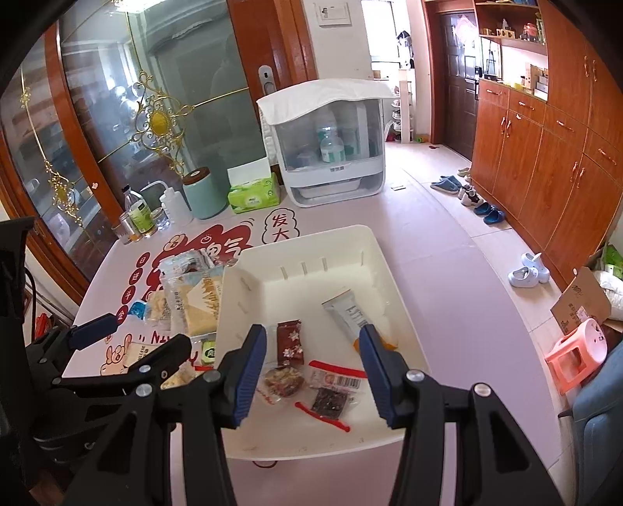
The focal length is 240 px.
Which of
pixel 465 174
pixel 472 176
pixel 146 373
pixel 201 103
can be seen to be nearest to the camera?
pixel 146 373

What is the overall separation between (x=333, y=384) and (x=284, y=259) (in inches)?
8.64

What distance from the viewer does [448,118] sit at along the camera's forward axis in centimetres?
220.5

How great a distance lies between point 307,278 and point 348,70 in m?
0.56

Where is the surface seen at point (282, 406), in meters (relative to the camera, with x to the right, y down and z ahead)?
(-0.040, 0.190, 0.285)

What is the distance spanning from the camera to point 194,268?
1.533ft

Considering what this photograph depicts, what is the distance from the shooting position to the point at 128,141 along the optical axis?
1.674 feet

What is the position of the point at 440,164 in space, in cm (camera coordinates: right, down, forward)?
(138.4, -111.8, 211.9)

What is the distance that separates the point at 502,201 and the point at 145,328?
221.6 centimetres

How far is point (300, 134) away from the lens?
0.46 metres

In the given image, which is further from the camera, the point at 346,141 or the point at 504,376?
the point at 346,141

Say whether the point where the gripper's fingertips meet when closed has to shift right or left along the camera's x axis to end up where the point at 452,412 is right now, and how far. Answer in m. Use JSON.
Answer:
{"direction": "right", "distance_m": 0.047}

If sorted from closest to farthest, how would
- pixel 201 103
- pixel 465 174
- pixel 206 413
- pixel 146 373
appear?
pixel 206 413
pixel 146 373
pixel 201 103
pixel 465 174

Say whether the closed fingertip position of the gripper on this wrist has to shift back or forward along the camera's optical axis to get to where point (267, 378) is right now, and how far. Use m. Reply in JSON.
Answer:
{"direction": "forward", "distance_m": 0.153}

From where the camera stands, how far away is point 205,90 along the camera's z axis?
47.9 centimetres

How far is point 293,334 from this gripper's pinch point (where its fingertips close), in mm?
225

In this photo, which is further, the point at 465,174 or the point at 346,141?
the point at 465,174

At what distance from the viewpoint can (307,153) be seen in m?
0.49

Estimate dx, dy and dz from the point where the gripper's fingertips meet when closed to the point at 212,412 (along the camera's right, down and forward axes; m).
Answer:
(-0.031, 0.007, -0.072)

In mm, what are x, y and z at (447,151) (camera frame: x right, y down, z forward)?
(1670, -1446, 2349)

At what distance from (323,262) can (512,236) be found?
1737 mm

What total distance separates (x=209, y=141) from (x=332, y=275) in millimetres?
552

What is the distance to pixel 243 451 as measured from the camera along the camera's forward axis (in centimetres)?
23.0

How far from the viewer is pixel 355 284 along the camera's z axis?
0.41 meters

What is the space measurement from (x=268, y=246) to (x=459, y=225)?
420mm

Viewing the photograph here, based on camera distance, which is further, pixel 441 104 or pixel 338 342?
pixel 441 104

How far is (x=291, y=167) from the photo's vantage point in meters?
0.50
